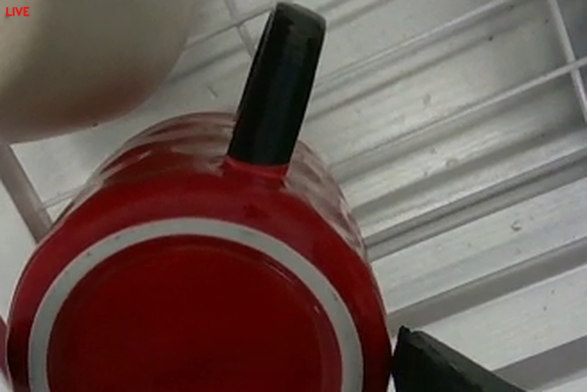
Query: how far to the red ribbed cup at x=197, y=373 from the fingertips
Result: 8 mm
